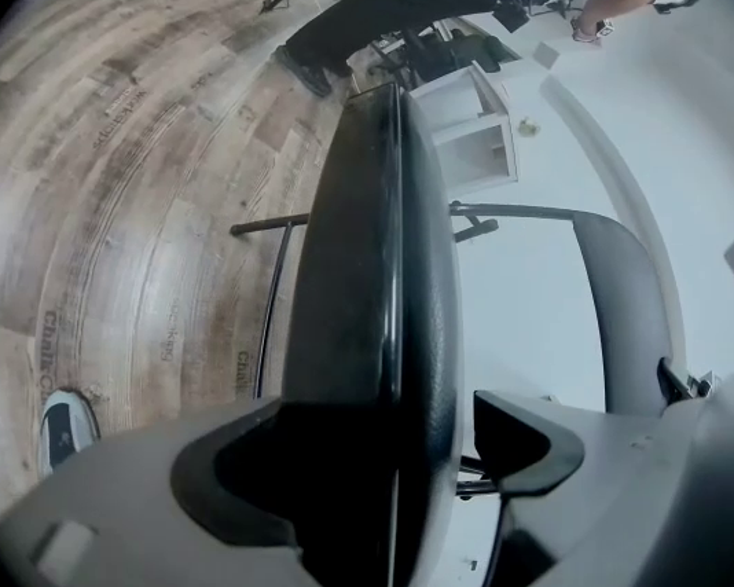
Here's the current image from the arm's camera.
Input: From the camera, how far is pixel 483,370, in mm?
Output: 1108 mm.
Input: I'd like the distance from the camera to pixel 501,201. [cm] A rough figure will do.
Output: 125 cm.
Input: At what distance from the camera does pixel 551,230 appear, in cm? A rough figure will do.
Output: 100 cm.
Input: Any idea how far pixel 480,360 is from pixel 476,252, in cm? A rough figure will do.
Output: 73 cm.
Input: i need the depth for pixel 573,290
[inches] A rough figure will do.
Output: 34 in.
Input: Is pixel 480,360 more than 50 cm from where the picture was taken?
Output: Yes.
